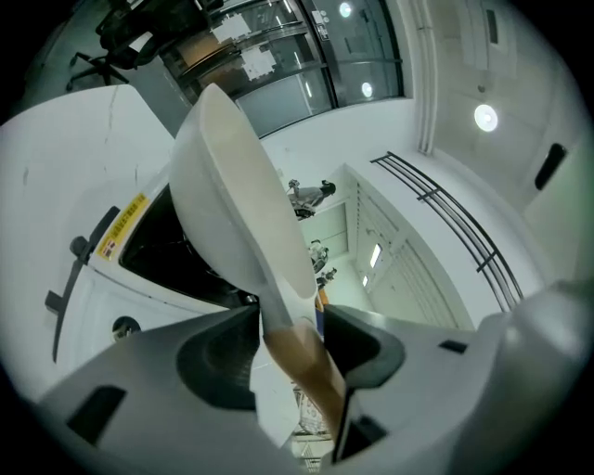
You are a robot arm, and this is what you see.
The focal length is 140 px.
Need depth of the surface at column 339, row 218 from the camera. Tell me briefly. Along the camera's viewing axis, the surface at column 339, row 218 is 169.5 in out.
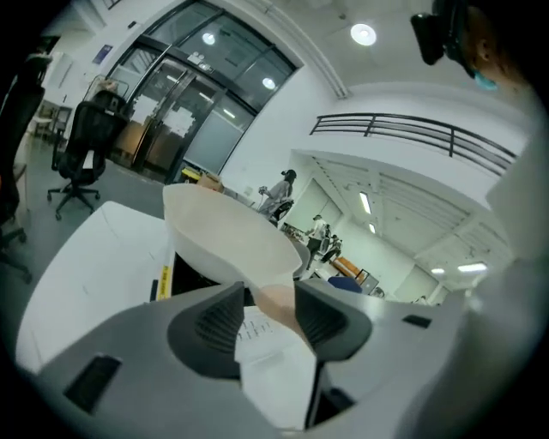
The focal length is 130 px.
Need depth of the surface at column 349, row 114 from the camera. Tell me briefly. Along the camera's viewing axis, the surface at column 349, row 114 is 83.6 in out.
